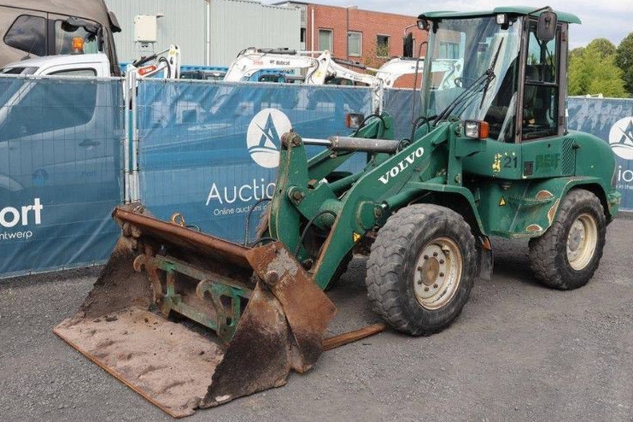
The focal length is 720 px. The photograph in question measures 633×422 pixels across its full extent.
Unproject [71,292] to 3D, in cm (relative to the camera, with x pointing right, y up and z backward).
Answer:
(-231, -77, -695)

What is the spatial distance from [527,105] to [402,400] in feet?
11.1

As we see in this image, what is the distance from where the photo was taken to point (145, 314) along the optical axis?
19.2 ft

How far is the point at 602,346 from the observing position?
5.63m

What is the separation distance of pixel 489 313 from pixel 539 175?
4.83 feet

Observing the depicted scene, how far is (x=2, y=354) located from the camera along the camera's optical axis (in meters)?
5.42

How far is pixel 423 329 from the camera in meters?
5.61

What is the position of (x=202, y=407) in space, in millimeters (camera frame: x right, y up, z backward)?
(-685, -1191, -4431)

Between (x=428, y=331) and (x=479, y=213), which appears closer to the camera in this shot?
(x=428, y=331)

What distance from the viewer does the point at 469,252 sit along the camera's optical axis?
5.85 meters

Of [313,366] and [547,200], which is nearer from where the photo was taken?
[313,366]

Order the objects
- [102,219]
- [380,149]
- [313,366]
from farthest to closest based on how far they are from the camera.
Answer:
[102,219], [380,149], [313,366]

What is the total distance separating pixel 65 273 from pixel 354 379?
3852 millimetres

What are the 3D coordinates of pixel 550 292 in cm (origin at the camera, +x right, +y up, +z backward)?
(235, -82, -712)

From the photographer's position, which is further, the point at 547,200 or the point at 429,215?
the point at 547,200

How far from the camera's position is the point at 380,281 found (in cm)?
534

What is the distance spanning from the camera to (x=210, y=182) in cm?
838

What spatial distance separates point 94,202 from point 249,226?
2.11 meters

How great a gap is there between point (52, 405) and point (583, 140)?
5653mm

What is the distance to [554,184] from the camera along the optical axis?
273 inches

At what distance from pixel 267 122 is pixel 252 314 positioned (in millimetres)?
4571

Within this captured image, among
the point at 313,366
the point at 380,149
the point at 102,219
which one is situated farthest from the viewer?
the point at 102,219

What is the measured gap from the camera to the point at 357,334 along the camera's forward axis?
561cm
